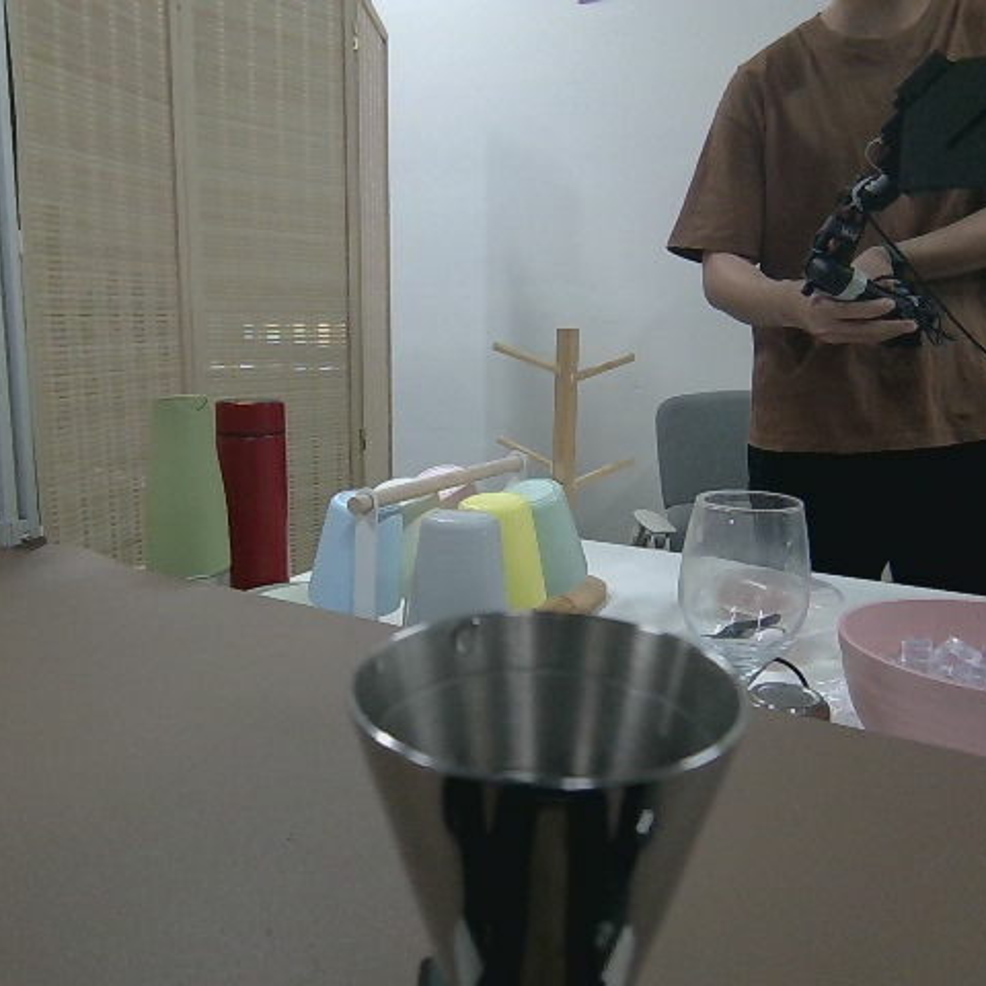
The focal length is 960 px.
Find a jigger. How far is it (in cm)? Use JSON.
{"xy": [516, 851], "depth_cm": 18.6}
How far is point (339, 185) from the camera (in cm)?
187.8
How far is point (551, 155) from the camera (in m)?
2.510
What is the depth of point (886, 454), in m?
1.331
